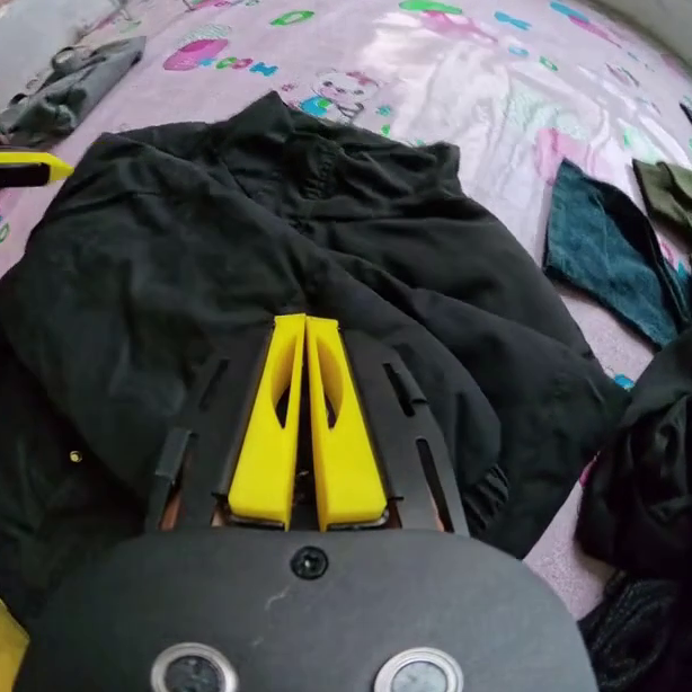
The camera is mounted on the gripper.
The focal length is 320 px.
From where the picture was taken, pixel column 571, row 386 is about 0.19 m away.
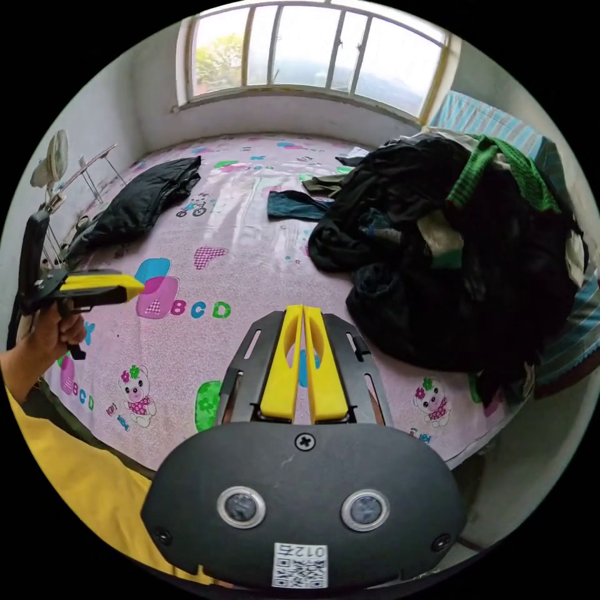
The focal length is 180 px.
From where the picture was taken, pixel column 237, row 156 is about 0.87 m away.
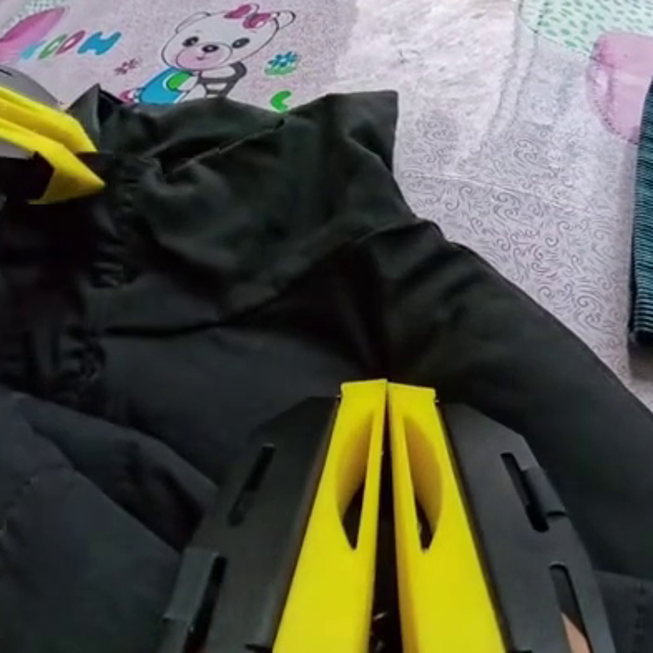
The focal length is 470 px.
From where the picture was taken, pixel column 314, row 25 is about 0.32 m away.
